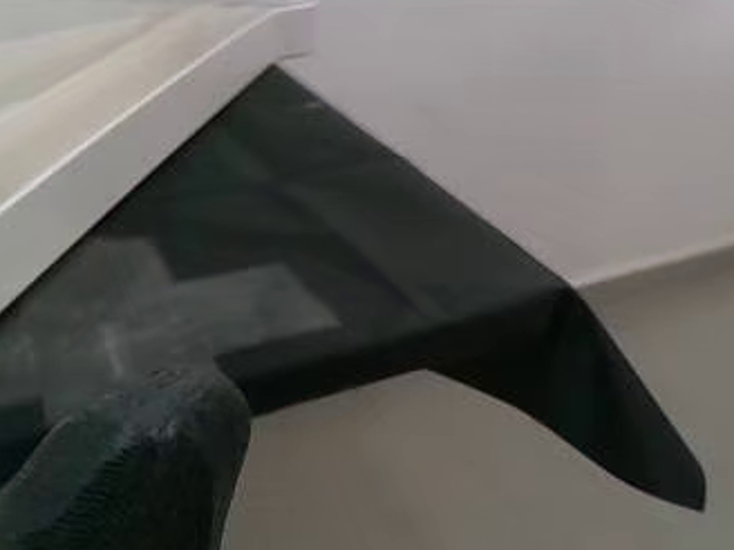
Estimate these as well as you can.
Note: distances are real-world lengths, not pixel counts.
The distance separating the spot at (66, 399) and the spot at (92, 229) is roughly 11.0 centimetres.
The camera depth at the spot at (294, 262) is 34.0 centimetres.
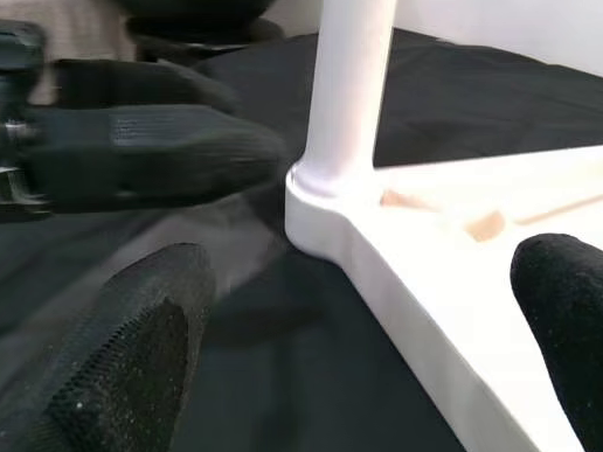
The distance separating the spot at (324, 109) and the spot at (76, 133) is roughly 11.8 centimetres.
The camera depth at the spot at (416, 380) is 18.5 centimetres.
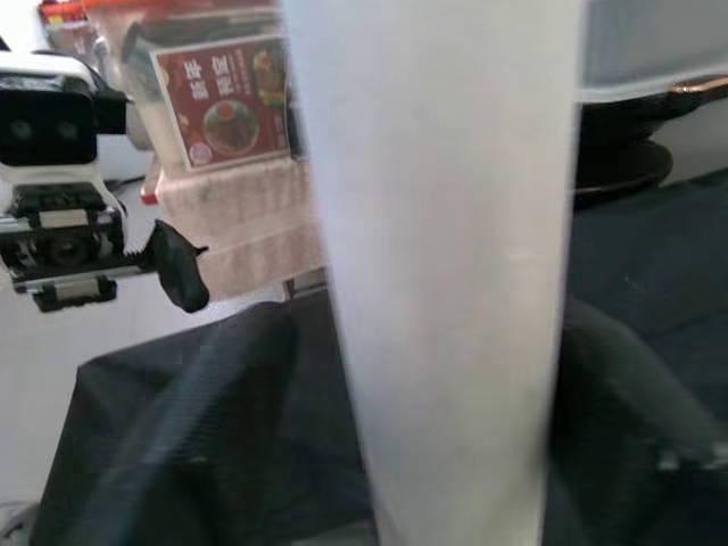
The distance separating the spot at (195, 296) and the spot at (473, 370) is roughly 17.8 centimetres.
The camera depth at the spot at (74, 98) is 23.2 centimetres.
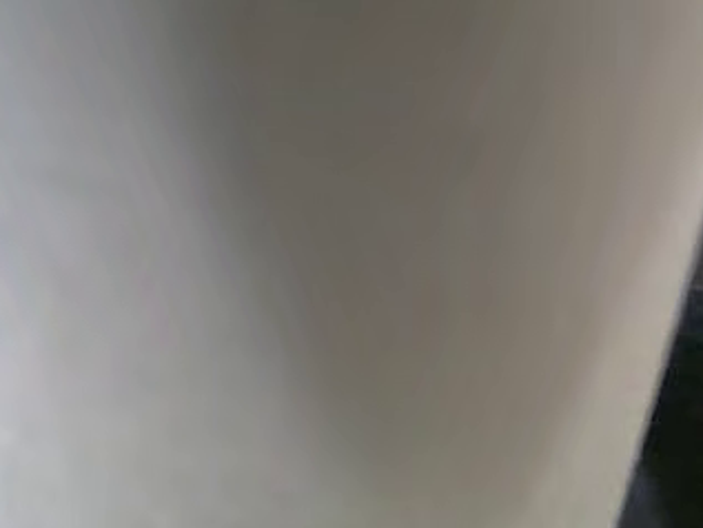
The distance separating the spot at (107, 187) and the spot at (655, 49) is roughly 3.0 centimetres.
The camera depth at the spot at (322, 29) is 4.2 centimetres.
